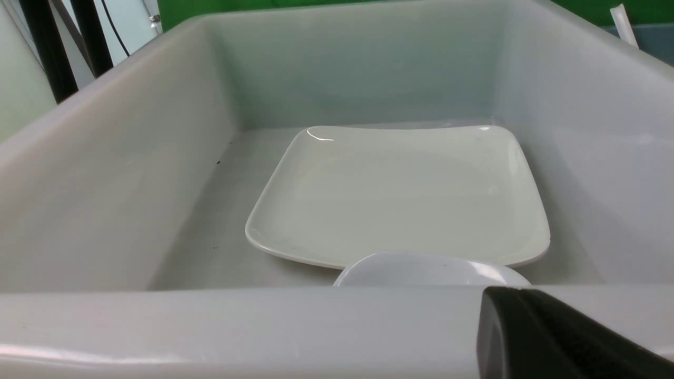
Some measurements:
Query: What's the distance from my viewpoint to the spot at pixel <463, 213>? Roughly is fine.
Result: Roughly 0.43 m
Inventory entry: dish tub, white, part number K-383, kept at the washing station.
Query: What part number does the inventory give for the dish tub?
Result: The dish tub's part number is K-383.
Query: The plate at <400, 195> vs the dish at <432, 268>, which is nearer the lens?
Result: The dish
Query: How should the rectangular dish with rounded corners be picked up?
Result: Grip it firmly by its raised rim and lift it slowly so it doesn't slip or knock against anything.
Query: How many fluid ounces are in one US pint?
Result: 16 fluid ounces
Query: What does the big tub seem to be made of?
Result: White plastic
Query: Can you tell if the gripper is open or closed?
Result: No, too little of it shows
